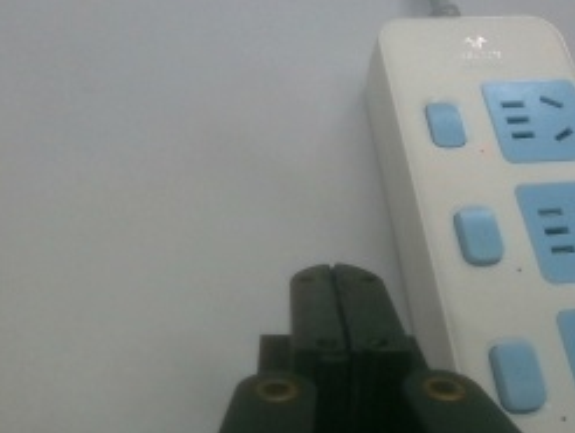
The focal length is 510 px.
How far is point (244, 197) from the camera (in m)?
0.18
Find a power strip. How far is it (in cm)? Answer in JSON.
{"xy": [548, 314], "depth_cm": 14.1}
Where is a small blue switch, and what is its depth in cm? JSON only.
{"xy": [515, 368], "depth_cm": 13.3}
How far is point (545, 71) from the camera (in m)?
0.18
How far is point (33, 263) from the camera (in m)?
0.17
